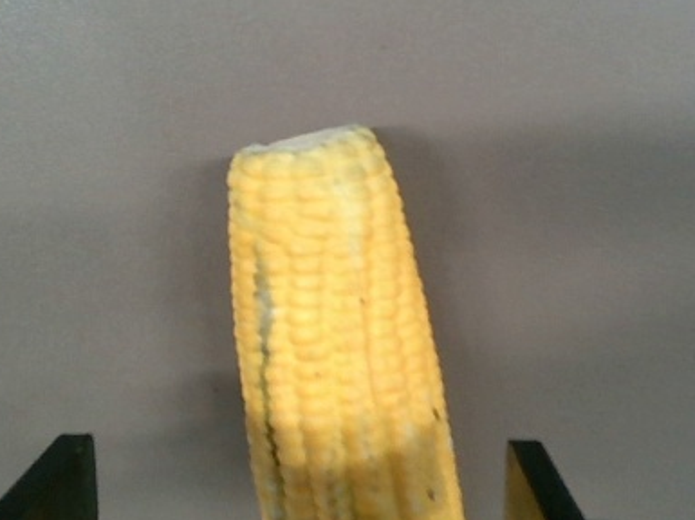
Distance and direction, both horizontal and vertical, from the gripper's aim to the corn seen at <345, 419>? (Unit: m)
right by 0.009 m, up by 0.015 m

